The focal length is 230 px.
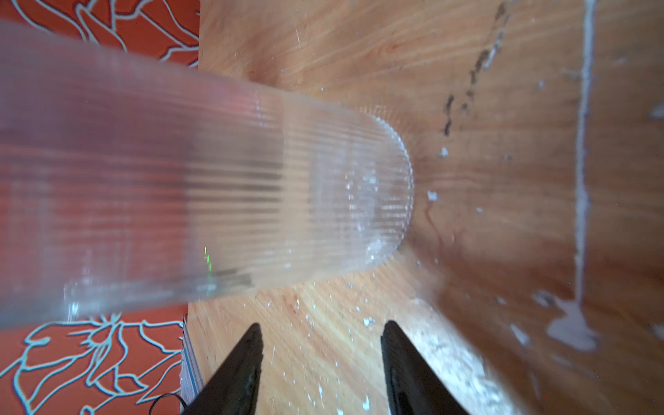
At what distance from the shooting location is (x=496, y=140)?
86 mm

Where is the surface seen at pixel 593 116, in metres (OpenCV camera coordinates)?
(0.079, -0.023, 0.068)

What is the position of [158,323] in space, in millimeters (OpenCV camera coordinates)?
(-394, 275, 554)

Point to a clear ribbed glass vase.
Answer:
(215, 187)

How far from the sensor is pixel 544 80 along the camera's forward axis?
0.08 meters

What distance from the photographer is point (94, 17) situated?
0.41 meters

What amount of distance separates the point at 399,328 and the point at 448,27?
0.12 m

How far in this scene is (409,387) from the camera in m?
0.07

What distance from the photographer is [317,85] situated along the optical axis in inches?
6.69

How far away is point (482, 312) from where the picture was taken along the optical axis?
0.09 meters

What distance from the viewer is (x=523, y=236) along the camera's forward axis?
8.0cm

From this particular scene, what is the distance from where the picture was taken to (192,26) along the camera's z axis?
1.640ft

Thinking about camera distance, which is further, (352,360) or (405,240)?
(352,360)

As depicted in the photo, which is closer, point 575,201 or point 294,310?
point 575,201

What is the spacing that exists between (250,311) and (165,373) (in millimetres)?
535

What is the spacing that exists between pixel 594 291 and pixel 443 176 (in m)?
0.06

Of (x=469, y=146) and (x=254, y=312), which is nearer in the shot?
(x=469, y=146)

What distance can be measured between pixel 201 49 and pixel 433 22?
49.4cm
